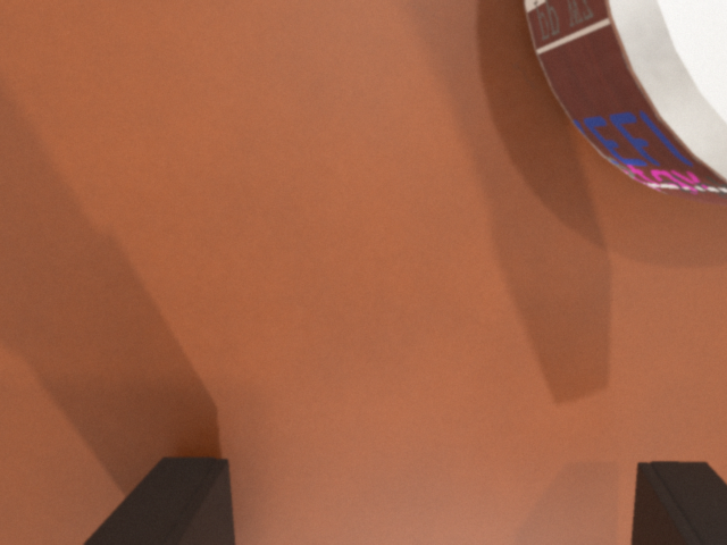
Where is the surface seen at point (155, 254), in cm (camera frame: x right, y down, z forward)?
(-3.5, -0.3, 11.0)

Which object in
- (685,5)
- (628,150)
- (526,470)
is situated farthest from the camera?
(526,470)

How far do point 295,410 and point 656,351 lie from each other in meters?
0.071

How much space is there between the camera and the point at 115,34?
104 mm

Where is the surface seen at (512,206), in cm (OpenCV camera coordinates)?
(2.7, -1.2, 11.5)

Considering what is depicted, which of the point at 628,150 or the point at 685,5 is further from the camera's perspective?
the point at 628,150

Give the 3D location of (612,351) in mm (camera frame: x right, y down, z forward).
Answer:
(49, 16, 123)

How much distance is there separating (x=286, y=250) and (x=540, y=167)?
0.048 metres

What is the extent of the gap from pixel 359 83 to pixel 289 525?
0.081 m

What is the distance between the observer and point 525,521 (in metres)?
0.127

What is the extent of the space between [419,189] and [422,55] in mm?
23

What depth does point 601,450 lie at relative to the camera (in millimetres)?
126

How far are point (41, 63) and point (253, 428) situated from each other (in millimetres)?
69

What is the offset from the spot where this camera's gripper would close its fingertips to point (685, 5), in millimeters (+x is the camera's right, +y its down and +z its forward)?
(28, -77, -34)

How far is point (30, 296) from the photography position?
10.9cm

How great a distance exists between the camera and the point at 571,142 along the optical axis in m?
0.115

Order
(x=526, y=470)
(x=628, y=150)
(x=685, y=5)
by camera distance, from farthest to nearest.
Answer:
(x=526, y=470) > (x=628, y=150) > (x=685, y=5)

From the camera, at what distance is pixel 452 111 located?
111 millimetres

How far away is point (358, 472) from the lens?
121 millimetres

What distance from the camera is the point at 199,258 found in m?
0.111

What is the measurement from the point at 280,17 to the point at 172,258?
0.044 m

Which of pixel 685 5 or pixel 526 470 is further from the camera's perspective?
pixel 526 470

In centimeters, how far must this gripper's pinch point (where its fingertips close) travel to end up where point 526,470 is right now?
2.5

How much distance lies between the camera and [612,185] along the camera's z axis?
0.117 metres
